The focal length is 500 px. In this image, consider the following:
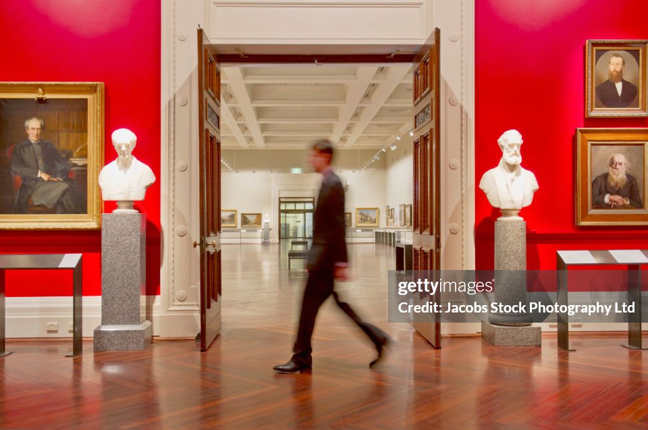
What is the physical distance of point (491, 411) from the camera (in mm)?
3111

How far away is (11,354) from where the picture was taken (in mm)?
4597

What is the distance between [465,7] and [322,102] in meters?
9.46

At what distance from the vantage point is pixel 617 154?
5.53 meters

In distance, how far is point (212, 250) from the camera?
505 centimetres

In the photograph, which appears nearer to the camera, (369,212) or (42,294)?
(42,294)

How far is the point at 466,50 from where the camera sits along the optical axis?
17.7 feet

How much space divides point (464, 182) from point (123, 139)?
3.50 meters

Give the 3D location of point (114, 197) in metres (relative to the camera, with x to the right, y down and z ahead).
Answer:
(-2.04, -0.17, 4.86)

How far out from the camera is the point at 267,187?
989 inches

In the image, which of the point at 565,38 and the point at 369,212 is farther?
the point at 369,212

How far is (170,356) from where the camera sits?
4518 millimetres

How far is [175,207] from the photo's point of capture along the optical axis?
527 centimetres

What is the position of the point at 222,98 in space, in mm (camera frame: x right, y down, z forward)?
(-2817, -3236, 13927)

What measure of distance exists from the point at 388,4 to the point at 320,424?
170 inches

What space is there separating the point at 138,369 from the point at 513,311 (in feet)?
11.4

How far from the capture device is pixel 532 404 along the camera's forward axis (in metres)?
3.24

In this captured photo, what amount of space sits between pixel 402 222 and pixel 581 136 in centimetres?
1576

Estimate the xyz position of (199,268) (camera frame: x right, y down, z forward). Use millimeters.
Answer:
(-1304, 559, 5240)

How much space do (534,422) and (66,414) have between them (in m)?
2.82
